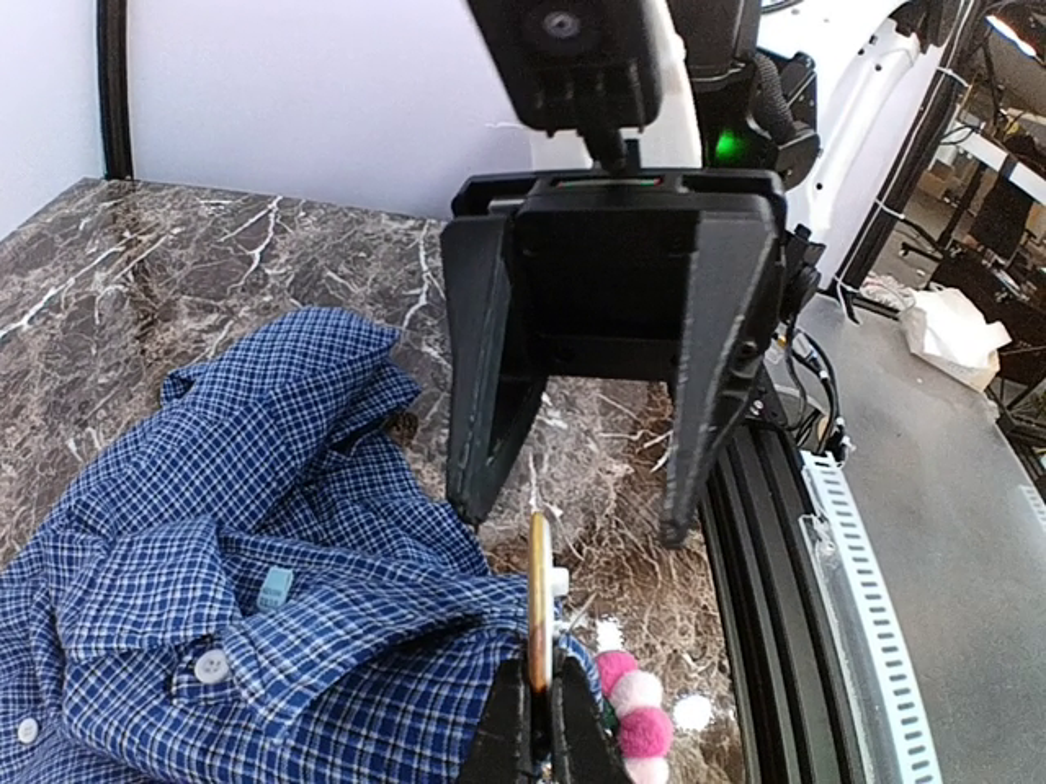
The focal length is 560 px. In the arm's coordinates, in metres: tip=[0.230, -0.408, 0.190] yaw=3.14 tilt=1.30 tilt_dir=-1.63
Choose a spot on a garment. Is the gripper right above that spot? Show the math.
Garment: pixel (267, 472)
Going straight down, the gripper lands at: (528, 686)
Gap right in the image ≈ -0.102 m
Gap up in the image ≈ 0.131 m
Image right, in the arm's axes = (cos(yaw), sin(yaw)) = (cos(3.14), sin(3.14)) = (-1.000, 0.002)
Image up, in the arm's axes = (-sin(yaw), cos(yaw)) = (-0.002, -1.000)
Move = gap right × image right + gap up × image up = -0.102 × (-1.000, 0.002) + 0.131 × (-0.002, -1.000) = (0.102, -0.131) m
Target = tip + move = (0.230, -0.408) + (0.102, -0.131) = (0.332, -0.539) m
Length of the move = √(0.102² + (-0.131)²) = 0.166 m
Lined up (within 0.02 m)? 0.166 ≥ 0.02, so no
